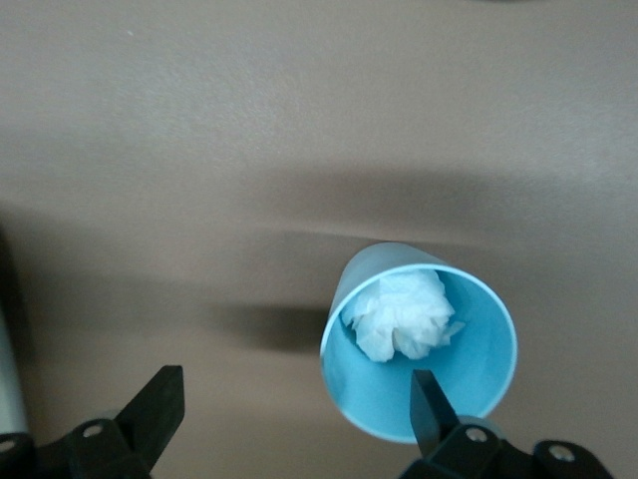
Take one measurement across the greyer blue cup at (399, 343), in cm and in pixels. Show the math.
Real size ≈ 7.8 cm
Edges: (329, 315), (507, 387)
Apparent size = √((507 − 329)² + (387 − 315)²) = 192 px
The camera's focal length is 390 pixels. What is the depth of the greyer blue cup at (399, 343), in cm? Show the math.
Depth = focal length × real size ÷ apparent size = 390 × 7.8 ÷ 192 = 15.8 cm
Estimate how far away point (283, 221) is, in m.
0.220
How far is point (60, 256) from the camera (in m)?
0.226
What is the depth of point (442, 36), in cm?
19.7
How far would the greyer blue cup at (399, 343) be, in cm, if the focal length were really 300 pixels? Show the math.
Depth = focal length × real size ÷ apparent size = 300 × 7.8 ÷ 192 = 12.2 cm
